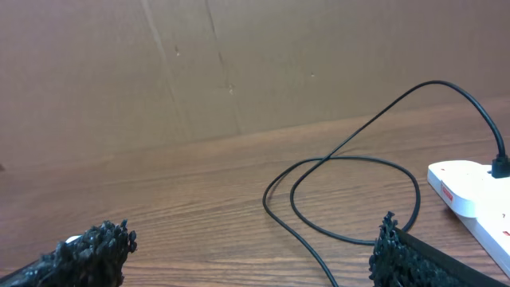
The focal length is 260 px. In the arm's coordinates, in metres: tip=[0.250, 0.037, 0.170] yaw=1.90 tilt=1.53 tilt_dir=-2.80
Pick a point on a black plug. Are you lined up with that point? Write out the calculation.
Black plug: at (500, 172)
Going straight down, the gripper lands: below the image
Offset right in the image ≈ 0.222 m
Offset up in the image ≈ 0.146 m
Image right, in the arm's axes = (cos(yaw), sin(yaw)) = (cos(1.90), sin(1.90)) = (-0.323, 0.946)
Image up, in the arm's axes = (-sin(yaw), cos(yaw)) = (-0.946, -0.323)
Move = offset right × image right + offset up × image up = 0.222 × (-0.323, 0.946) + 0.146 × (-0.946, -0.323) = (-0.210, 0.163) m
Target = tip + move = (0.250, 0.037) + (-0.210, 0.163) = (0.040, 0.200) m
Length of the move = √((-0.210)² + 0.163²) = 0.266 m
Lined up (within 0.02 m)? 0.266 ≥ 0.02, so no
